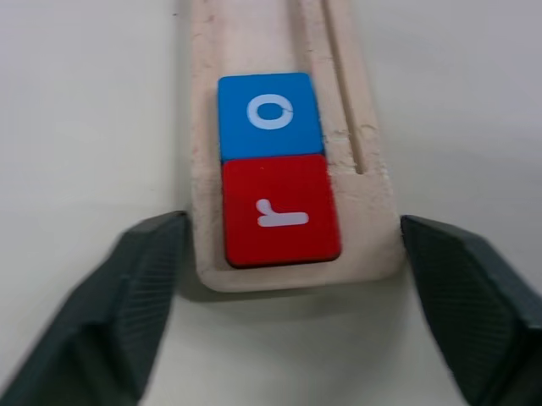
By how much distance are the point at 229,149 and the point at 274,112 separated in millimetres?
19

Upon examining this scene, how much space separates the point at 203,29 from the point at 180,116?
0.035 m

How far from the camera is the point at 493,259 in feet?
0.226

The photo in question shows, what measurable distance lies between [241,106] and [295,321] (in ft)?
0.220

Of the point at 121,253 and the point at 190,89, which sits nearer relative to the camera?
the point at 121,253

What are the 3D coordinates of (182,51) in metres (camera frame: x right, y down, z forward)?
(-0.034, -0.061, 0.129)

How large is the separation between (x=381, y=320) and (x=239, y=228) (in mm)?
49

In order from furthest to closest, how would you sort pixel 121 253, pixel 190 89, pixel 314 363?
pixel 190 89 > pixel 314 363 > pixel 121 253

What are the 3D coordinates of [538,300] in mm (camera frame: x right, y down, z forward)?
(49, 18, 60)

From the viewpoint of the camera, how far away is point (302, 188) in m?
0.095

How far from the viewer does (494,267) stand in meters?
0.067

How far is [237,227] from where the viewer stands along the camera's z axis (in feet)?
0.294

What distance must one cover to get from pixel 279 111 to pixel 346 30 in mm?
49

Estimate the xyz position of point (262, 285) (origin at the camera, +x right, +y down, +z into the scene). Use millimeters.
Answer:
(-2, 22, 91)

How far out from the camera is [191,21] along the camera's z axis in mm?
124

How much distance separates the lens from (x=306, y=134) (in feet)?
0.331

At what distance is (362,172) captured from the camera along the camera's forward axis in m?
0.106

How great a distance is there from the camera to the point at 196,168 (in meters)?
0.103

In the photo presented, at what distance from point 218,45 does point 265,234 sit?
0.078 metres

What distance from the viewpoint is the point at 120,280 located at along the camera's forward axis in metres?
0.064

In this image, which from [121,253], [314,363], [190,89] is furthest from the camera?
[190,89]

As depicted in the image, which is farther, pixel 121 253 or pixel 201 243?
pixel 201 243

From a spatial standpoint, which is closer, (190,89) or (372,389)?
(372,389)
